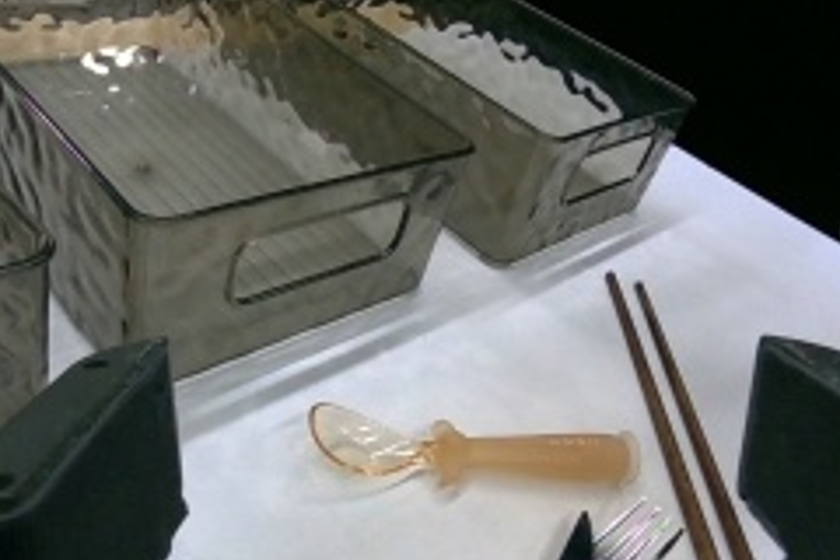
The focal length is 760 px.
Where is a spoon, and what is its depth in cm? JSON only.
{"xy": [596, 456], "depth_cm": 28.7}
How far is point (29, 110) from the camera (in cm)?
25.5
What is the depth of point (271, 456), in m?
0.27
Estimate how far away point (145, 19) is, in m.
0.46
